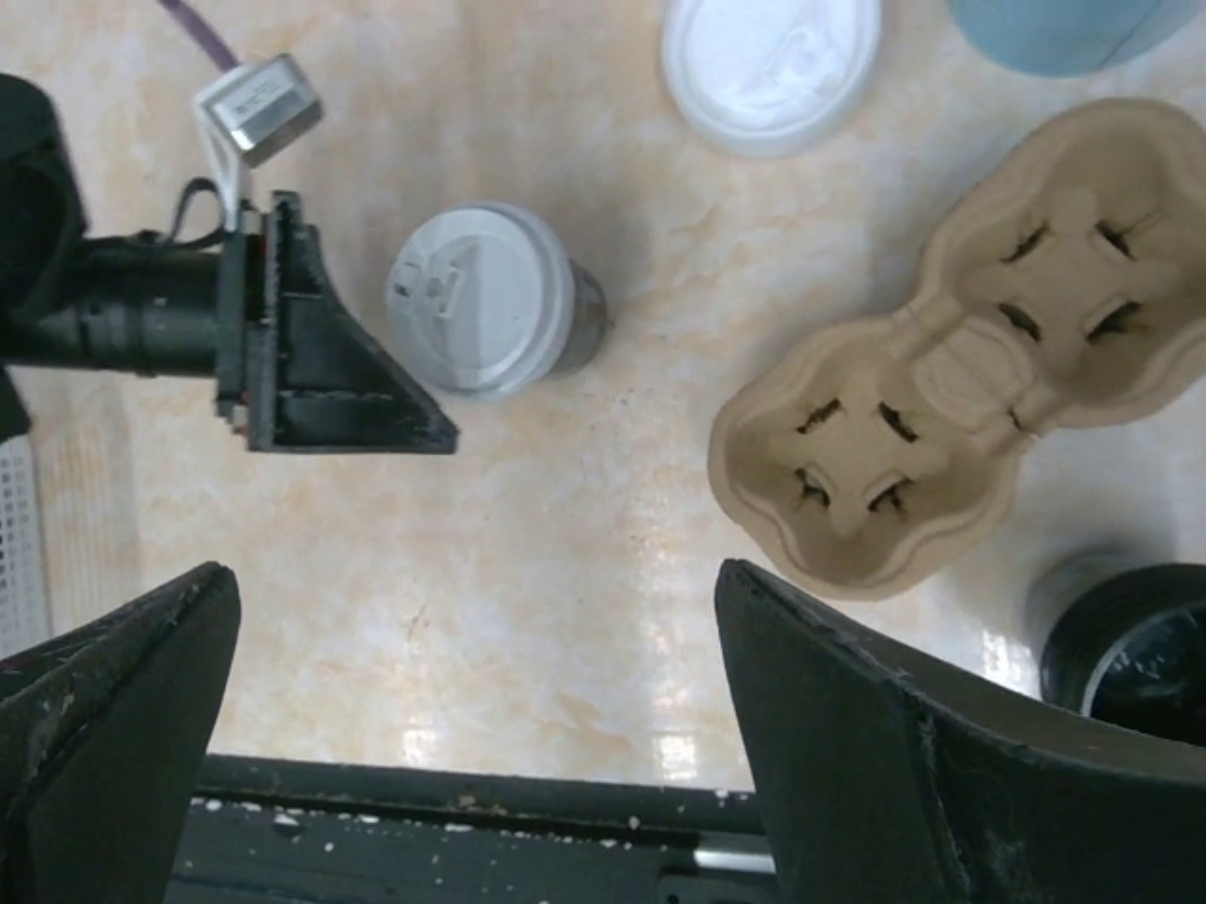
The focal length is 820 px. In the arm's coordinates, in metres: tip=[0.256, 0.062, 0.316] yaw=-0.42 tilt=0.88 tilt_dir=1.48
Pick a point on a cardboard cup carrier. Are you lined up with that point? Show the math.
Cardboard cup carrier: pixel (1004, 342)
Going straight down, the gripper lands at: (696, 474)
Gap right in the picture: about 0.126 m
Gap up in the picture: about 0.059 m
Picture right, in the arm's axes = (cos(yaw), sin(yaw)) = (cos(-0.42), sin(-0.42)) = (0.913, -0.408)
Picture up, in the arm's axes = (-sin(yaw), cos(yaw)) = (0.408, 0.913)
Move = gap right * picture right + gap up * picture up = 0.126 * (0.913, -0.408) + 0.059 * (0.408, 0.913) = (0.139, 0.002) m
Goal = tip + move = (0.256, 0.062) + (0.139, 0.002) = (0.395, 0.064) m
Distance to move = sqrt(0.139^2 + 0.002^2) = 0.139 m
Lined up (within 0.02 m)? 0.139 >= 0.02, so no
